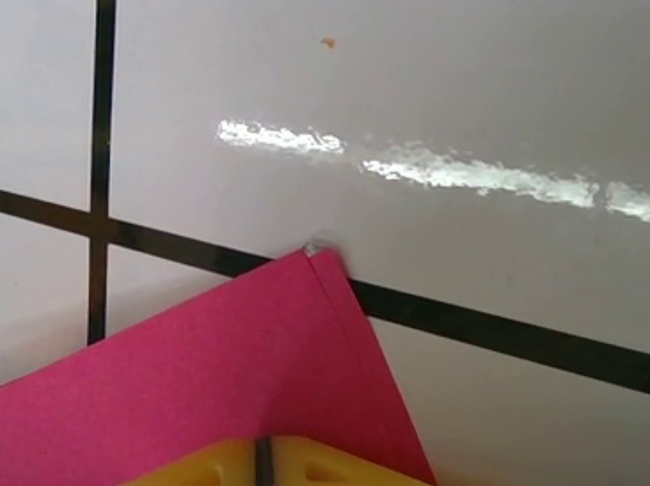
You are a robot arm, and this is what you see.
What is the distance between the camera and the spot at pixel <585, 43> in cm? -> 6.8
What distance is the spot at pixel <435, 109> from the camera at in cm? -> 7.6
I'd like the distance from the camera to the spot at pixel <428, 2>. Answer in cm. -> 7.5
depth of the spot at pixel <558, 6>
Answer in cm. -> 6.9
What distance is the spot at pixel <322, 336> from the camera at in cm? -> 8.6
